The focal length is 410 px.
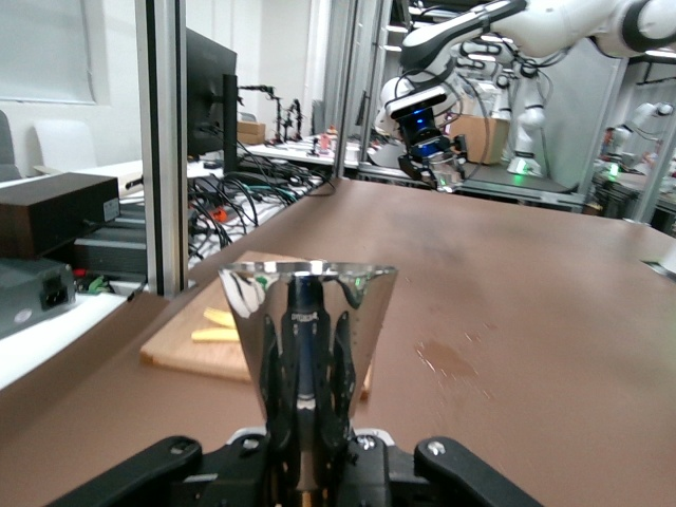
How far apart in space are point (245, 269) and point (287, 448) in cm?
5.0

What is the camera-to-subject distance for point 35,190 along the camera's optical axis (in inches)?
21.42

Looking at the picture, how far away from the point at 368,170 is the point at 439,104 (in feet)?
4.432

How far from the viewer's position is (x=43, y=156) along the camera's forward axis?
2239mm

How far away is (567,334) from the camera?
59.7 cm

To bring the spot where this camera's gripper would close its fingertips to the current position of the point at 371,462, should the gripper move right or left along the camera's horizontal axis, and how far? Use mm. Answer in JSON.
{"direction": "right", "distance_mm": 18}

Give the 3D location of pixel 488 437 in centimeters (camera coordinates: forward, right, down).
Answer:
(38.0, 13.8, 16.8)

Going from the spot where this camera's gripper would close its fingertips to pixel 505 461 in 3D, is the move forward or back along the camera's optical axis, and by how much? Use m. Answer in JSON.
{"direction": "forward", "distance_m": 0.192}

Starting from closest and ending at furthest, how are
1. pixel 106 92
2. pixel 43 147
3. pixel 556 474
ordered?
pixel 556 474 → pixel 43 147 → pixel 106 92

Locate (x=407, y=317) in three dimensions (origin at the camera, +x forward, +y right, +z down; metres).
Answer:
(0.590, 0.095, 0.086)

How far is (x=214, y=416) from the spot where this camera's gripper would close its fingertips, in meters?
0.241

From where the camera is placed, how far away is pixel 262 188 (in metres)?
1.214

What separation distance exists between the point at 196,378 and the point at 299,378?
346 millimetres

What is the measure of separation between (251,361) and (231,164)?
1.199 m

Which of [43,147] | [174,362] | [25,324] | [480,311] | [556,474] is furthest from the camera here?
[43,147]

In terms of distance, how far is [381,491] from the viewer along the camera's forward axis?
0.090m

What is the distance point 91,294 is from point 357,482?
0.581 m

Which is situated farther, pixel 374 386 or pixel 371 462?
pixel 374 386

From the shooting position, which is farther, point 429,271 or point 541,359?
point 429,271

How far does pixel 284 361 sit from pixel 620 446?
429 millimetres

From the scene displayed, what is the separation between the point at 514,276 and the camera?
81.1cm

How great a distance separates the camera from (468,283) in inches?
29.31

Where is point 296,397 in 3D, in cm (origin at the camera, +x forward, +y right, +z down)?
(10.8, -1.2, 3.7)

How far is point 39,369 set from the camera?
0.397 m

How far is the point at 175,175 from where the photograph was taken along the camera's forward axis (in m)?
0.499

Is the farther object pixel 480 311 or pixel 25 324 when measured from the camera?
pixel 480 311

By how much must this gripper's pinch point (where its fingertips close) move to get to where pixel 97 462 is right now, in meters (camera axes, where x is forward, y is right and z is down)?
(0.145, -0.175, 0.093)
